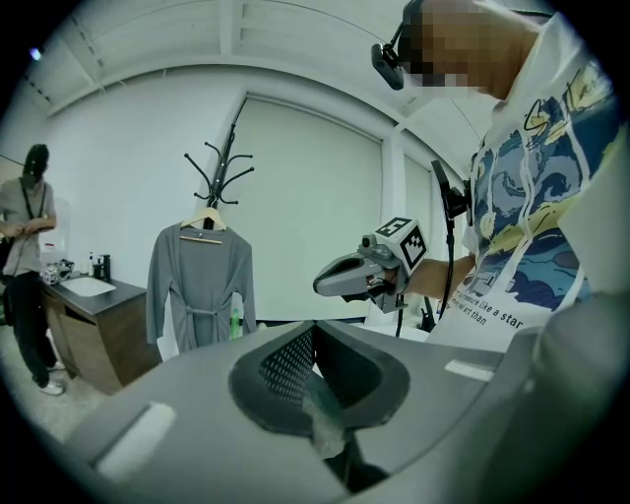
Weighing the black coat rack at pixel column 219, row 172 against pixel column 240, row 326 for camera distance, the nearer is the black coat rack at pixel column 219, row 172.
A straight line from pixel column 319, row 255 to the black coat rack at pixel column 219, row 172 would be 89 centimeters long.
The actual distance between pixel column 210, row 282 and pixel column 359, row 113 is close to 183 centimeters.
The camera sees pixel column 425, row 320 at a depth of 107 centimeters.
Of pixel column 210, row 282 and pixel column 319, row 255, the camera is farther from pixel column 319, row 255.
